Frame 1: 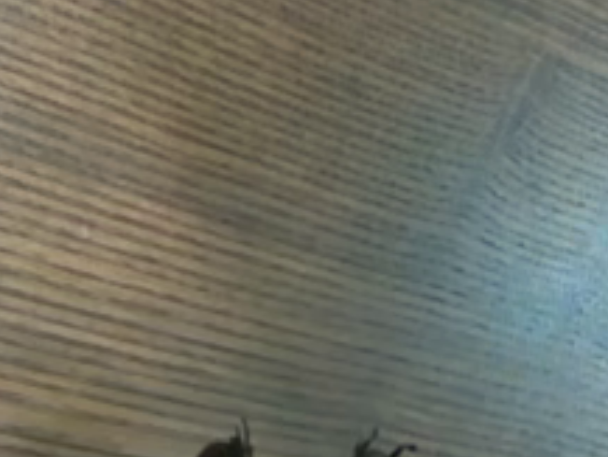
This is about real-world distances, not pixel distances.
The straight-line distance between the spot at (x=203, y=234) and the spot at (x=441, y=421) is 66 millimetres.
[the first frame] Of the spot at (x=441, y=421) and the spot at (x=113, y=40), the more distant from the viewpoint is the spot at (x=441, y=421).
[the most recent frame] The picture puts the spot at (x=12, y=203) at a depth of 143 millimetres.
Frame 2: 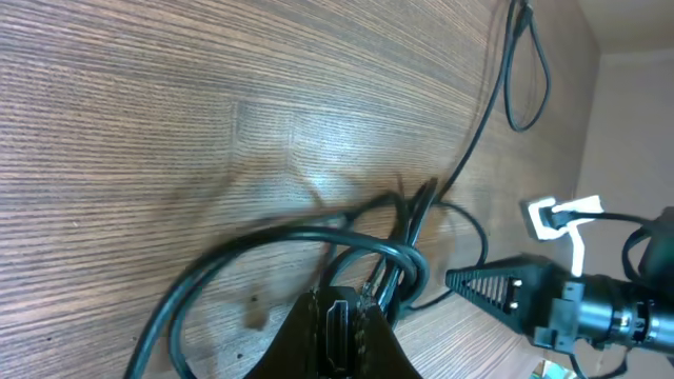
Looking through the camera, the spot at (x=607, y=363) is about 807 millimetres away.
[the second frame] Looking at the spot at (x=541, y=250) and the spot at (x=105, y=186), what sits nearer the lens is the spot at (x=105, y=186).
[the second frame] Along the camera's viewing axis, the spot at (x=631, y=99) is 776 millimetres out.
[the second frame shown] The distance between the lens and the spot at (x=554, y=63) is 548 millimetres.
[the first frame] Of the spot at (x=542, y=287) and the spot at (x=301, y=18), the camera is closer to the spot at (x=301, y=18).
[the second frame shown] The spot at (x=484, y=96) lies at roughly 382 millimetres from the camera.
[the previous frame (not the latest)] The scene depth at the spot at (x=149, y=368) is 159 millimetres.
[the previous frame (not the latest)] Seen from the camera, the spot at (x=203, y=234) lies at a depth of 155 millimetres.
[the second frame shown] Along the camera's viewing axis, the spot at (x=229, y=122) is 172 millimetres out.
